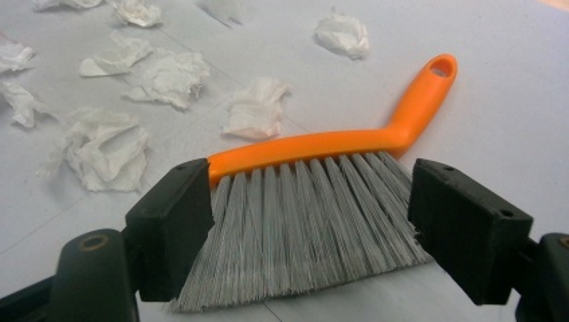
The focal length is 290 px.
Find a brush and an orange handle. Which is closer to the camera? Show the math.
Brush: at (313, 231), depth ≈ 12.8 cm
Orange handle: at (392, 138), depth ≈ 17.0 cm
Compare the depths: 12.8 < 17.0
Closer: brush
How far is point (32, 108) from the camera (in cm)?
18.8
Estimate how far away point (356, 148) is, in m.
0.17
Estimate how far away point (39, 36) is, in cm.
23.1
